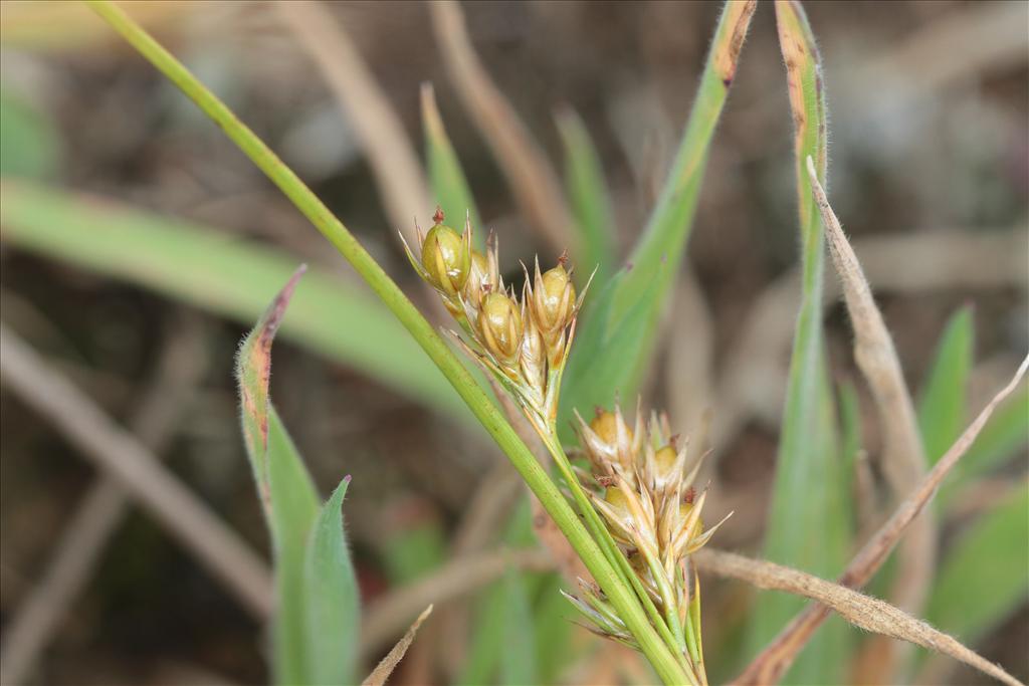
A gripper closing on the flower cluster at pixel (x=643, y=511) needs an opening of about 6 millimetres.
